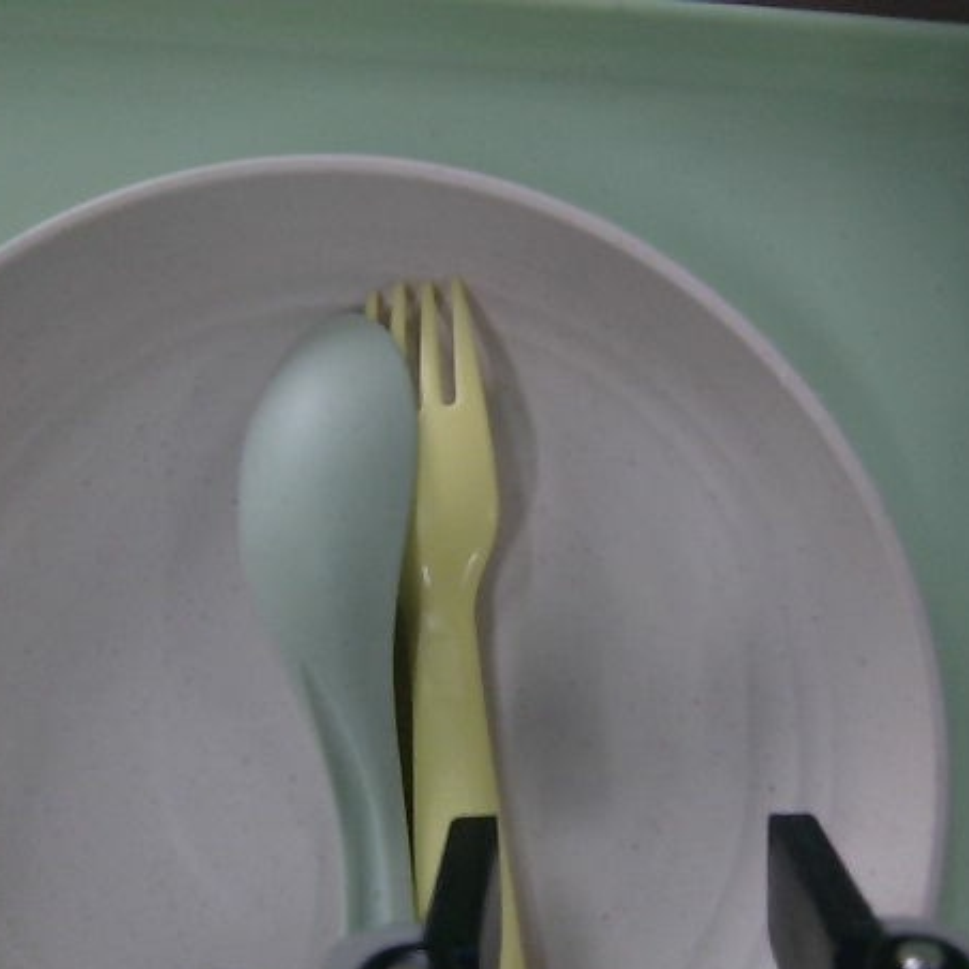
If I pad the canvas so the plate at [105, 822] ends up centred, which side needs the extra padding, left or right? Left.
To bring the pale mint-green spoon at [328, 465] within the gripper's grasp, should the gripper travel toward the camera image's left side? Yes.
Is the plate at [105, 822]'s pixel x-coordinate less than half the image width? Yes.
